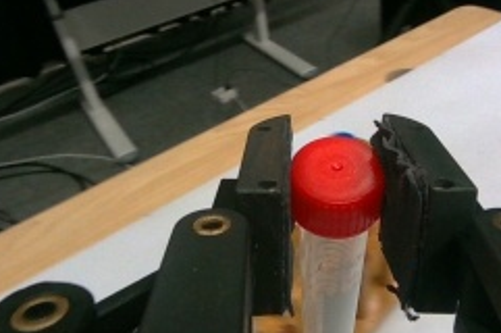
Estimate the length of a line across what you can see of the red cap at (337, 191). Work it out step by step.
Physical span ≈ 2.2 cm
Opposite edges: (337, 138), (337, 238)
Span in pixels = 238 - 138 = 100 px
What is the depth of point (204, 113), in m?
1.62
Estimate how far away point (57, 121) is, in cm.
169.1
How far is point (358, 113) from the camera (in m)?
0.48
